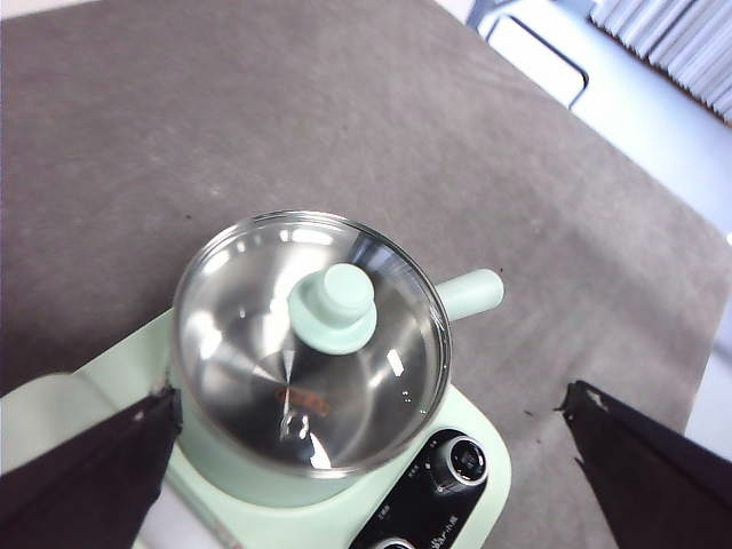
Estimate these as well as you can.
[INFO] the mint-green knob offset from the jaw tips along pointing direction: 5.1 inches
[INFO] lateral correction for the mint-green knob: Left
